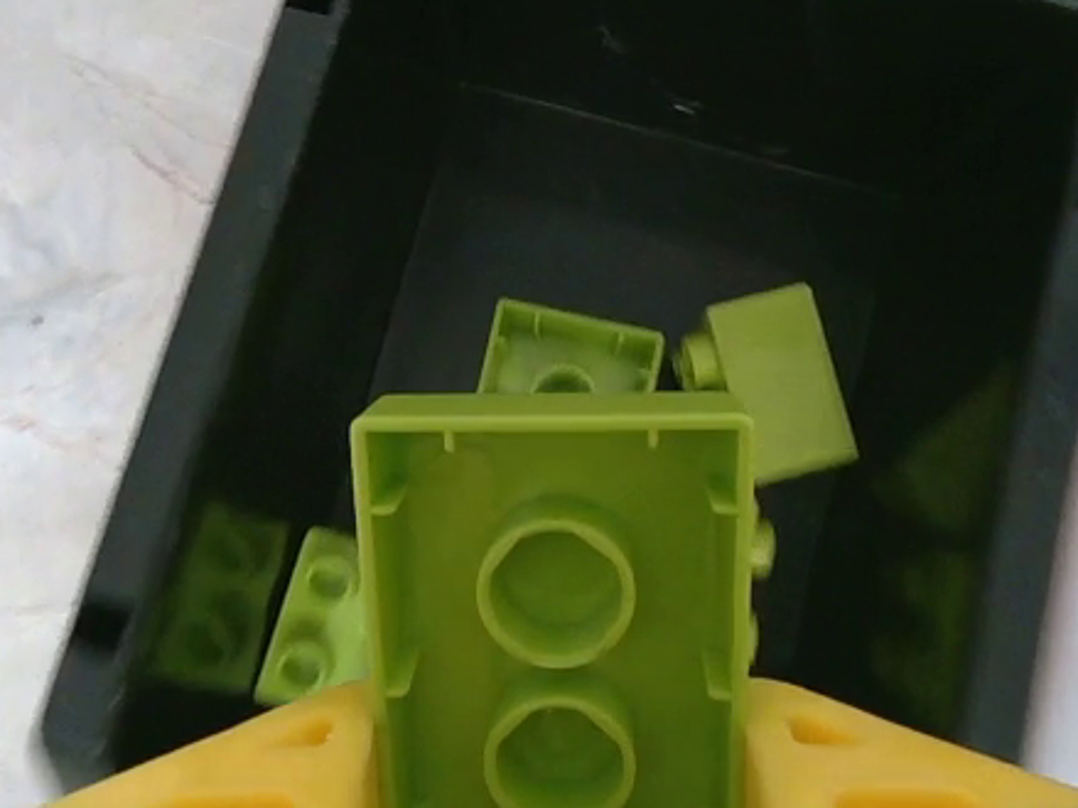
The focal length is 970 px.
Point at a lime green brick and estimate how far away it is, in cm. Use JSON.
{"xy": [558, 541], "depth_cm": 7.9}
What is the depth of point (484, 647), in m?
0.081
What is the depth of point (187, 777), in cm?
7.1
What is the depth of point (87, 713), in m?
0.119
